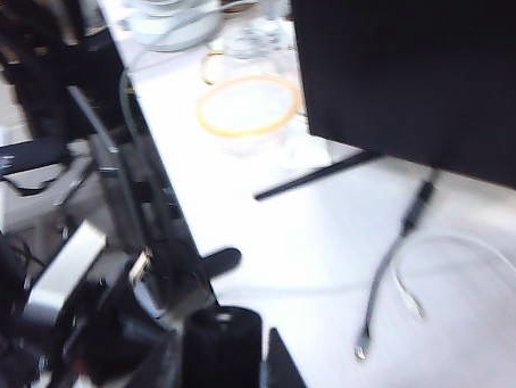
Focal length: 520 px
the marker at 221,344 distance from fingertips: 0.7 cm.
